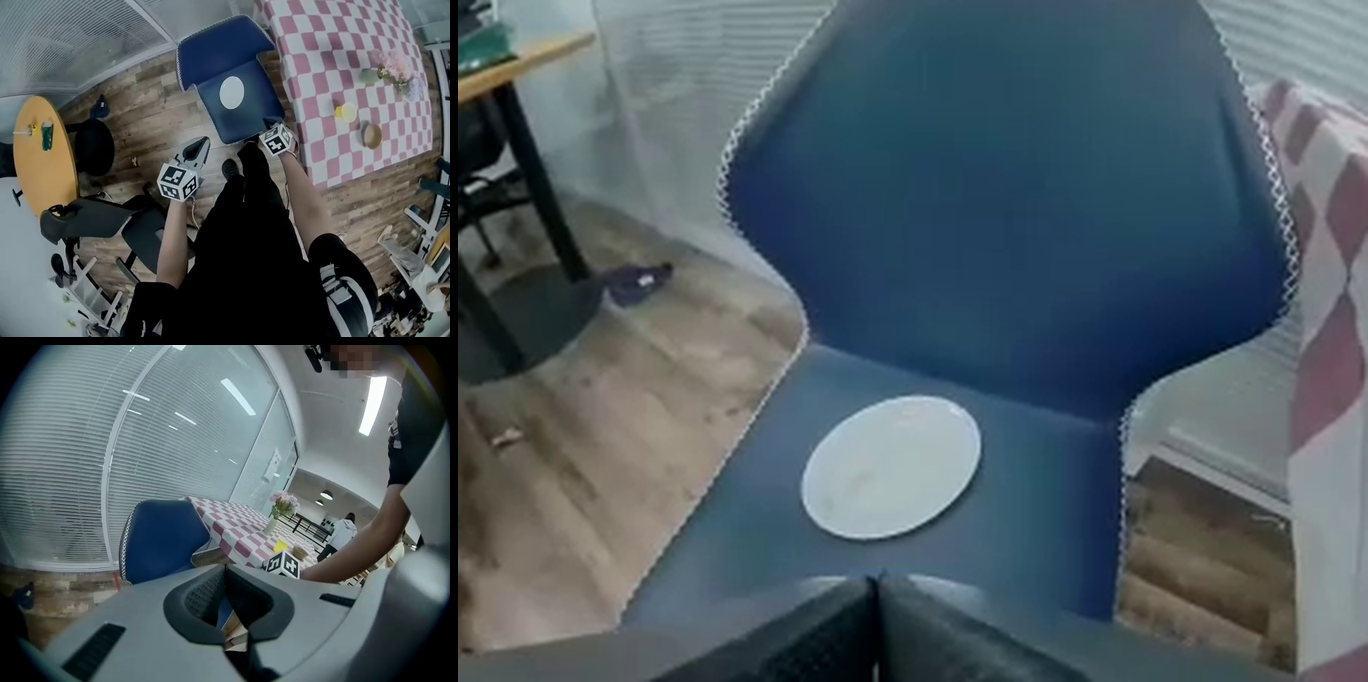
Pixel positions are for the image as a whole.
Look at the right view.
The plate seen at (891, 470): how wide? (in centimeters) About 12.8 centimeters.
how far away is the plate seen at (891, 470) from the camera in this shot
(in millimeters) Roughly 429 millimeters from the viewpoint.
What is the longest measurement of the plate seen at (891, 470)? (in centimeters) I make the plate seen at (891, 470) about 18.2 centimeters.
